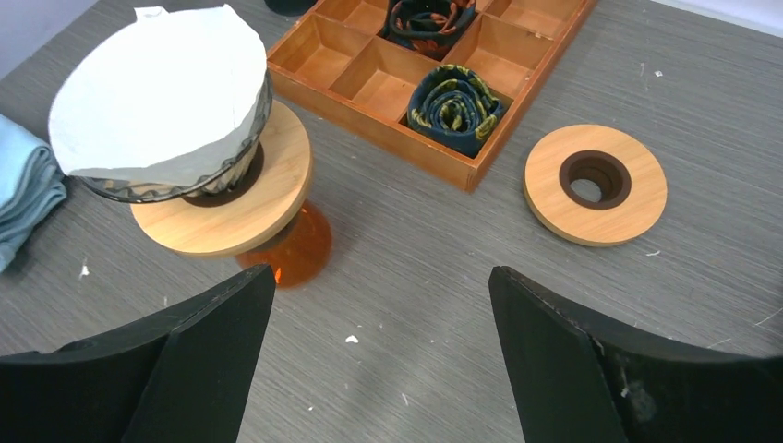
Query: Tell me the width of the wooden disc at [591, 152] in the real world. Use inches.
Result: 4.7 in.
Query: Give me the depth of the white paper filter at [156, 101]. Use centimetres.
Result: 18.6 cm.
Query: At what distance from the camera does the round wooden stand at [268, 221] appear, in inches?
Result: 9.3 in.
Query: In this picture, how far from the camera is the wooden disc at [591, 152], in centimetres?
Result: 36.2 cm.
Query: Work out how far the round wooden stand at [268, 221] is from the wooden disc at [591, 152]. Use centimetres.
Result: 29.3 cm.
